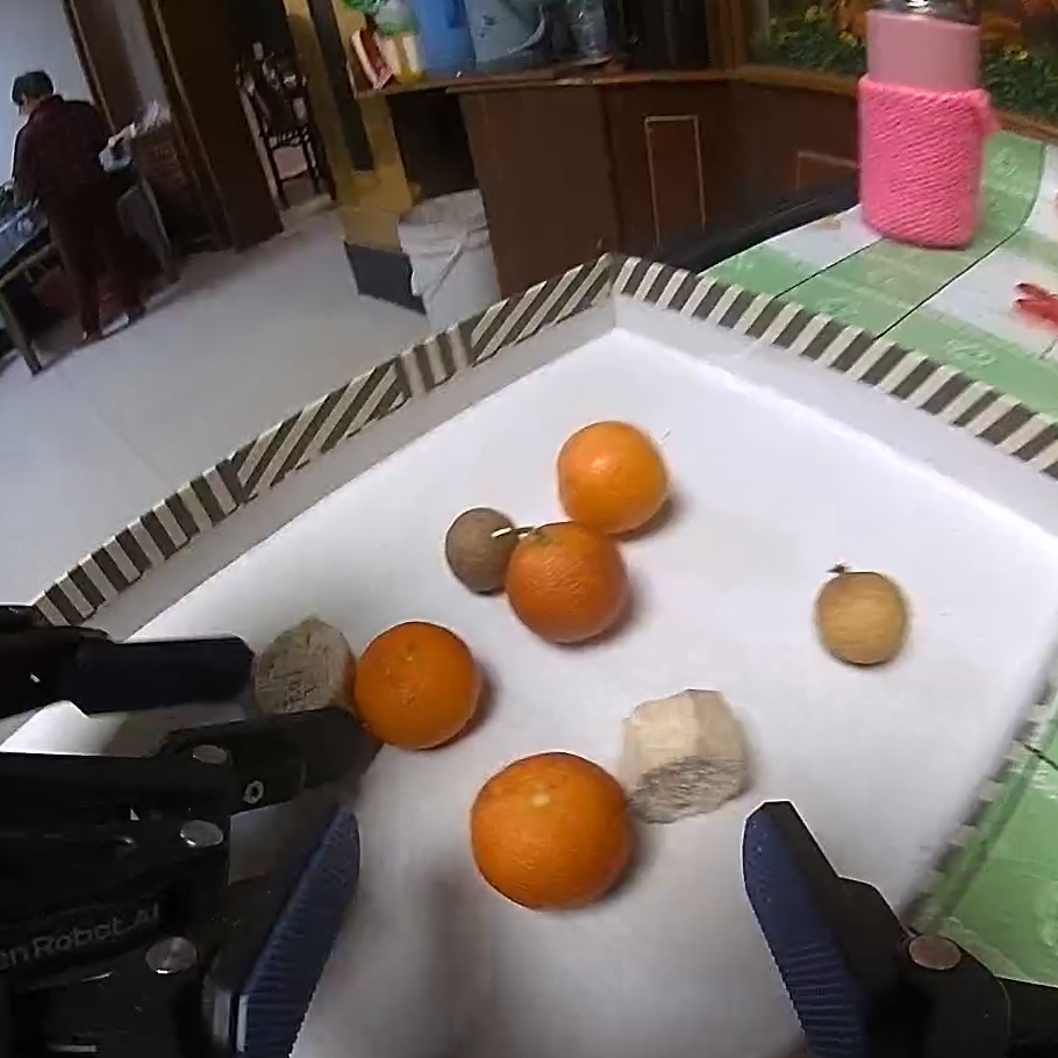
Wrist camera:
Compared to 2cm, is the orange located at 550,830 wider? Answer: Yes
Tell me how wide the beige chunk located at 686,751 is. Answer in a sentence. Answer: From the image, the width of the beige chunk located at 686,751 is estimated at 2.7cm.
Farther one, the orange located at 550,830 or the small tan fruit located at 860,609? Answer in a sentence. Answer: When the orange located at 550,830 and the small tan fruit located at 860,609 are compared by camera distance, the farther is the small tan fruit.
